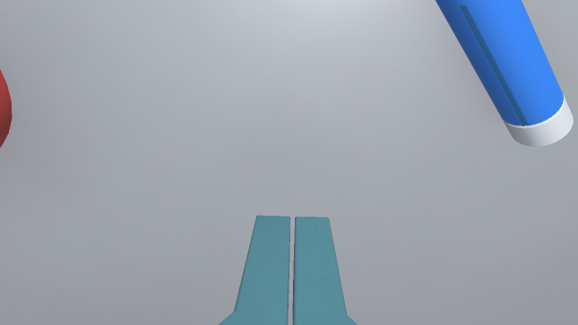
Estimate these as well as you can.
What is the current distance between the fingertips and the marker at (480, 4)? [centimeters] 7.4 cm
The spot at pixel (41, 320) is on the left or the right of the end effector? left
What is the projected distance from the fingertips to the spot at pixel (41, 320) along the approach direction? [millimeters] 33 mm
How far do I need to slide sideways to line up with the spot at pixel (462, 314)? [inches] right: 3.1 in
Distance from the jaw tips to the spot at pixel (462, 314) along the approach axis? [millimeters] 46 mm
